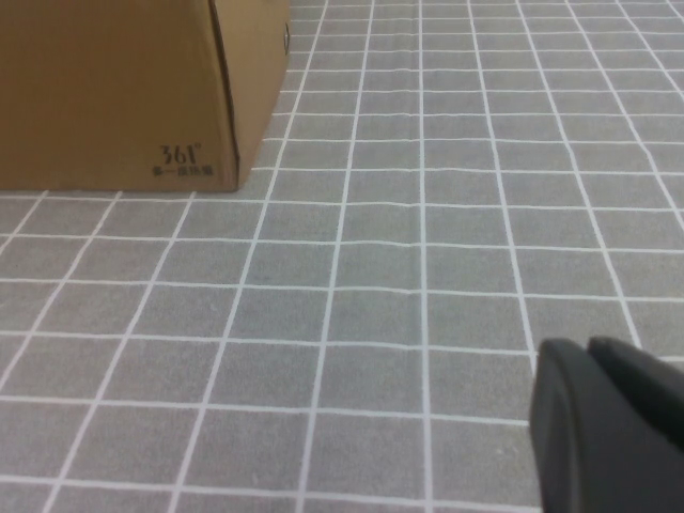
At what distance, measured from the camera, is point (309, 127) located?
47.4 centimetres

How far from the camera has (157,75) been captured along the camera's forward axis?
1.175ft

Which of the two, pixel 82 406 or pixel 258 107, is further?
pixel 258 107

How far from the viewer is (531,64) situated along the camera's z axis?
54.3 centimetres

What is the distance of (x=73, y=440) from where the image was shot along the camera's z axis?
270 millimetres

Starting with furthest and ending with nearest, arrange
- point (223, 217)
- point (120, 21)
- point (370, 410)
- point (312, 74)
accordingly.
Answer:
point (312, 74)
point (223, 217)
point (120, 21)
point (370, 410)

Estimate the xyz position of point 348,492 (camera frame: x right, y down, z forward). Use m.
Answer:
(0.006, 0.087, 0.247)

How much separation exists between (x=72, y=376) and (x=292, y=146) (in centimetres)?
22.5

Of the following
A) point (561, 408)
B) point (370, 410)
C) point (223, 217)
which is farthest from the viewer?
point (223, 217)

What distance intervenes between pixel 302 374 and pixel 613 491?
23.6 centimetres

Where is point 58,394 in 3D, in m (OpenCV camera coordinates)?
(-0.122, 0.058, 0.289)

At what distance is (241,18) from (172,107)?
0.224 ft

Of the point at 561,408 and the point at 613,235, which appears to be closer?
the point at 561,408

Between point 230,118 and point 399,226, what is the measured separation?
117 millimetres

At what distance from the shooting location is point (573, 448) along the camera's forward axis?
2.94 inches

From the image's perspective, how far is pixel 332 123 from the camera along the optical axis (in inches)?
18.78

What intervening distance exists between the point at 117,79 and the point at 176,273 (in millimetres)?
114

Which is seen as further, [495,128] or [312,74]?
[312,74]

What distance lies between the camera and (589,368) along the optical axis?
9.9 cm

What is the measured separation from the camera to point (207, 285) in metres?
0.342

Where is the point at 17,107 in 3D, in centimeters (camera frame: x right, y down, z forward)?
(-18.4, -9.2, 37.9)

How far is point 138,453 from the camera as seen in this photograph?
0.866 ft

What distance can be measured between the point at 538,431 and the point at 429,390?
17.0cm
